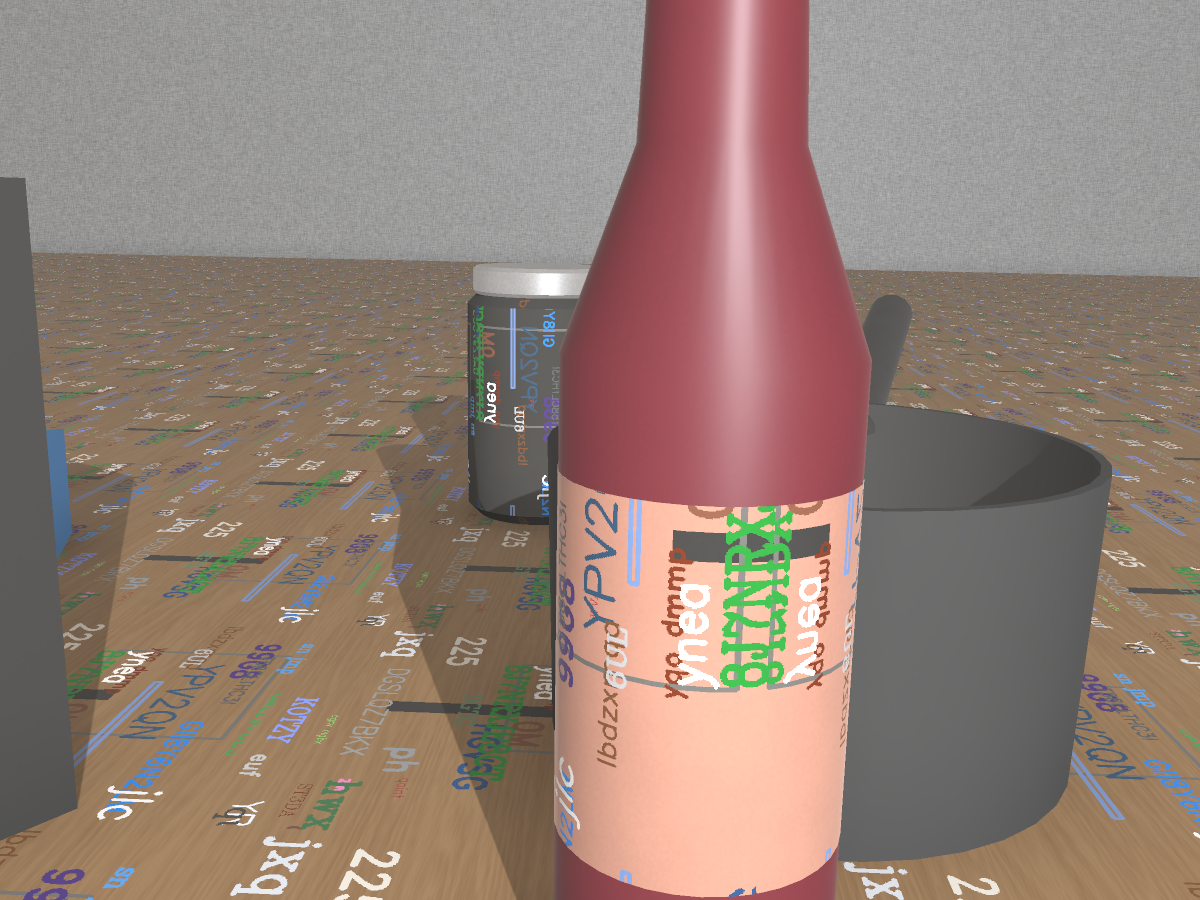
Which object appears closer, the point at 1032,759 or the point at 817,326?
the point at 817,326

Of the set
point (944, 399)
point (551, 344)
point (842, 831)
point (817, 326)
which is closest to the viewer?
point (817, 326)

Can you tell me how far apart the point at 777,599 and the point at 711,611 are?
12mm

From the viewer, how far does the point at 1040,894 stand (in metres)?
0.284

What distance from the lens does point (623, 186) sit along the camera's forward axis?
0.210 meters

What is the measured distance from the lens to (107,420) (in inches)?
34.49

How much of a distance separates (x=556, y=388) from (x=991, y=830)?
338 millimetres

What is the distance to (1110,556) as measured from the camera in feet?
1.872

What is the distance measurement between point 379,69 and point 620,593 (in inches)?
141.55

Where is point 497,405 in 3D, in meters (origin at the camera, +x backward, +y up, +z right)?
(-0.594, 0.023, -0.054)

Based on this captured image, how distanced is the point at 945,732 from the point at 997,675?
0.020 m

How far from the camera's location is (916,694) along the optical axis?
0.940 feet

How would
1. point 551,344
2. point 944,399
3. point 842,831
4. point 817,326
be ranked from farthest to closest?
1. point 944,399
2. point 551,344
3. point 842,831
4. point 817,326

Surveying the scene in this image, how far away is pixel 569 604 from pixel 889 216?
138.65 inches

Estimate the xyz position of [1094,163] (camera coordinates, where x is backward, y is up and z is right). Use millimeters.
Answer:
(-3474, 875, 1510)

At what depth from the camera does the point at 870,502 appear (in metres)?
0.436

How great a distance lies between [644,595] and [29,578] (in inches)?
7.14

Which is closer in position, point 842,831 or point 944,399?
point 842,831

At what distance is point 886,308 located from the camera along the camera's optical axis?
55.8cm

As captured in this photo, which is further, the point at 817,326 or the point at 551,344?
the point at 551,344

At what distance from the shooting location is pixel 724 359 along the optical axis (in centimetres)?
19.2

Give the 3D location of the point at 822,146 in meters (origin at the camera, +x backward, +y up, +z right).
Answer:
(-3.504, 0.935, 0.685)

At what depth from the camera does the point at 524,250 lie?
11.857 ft
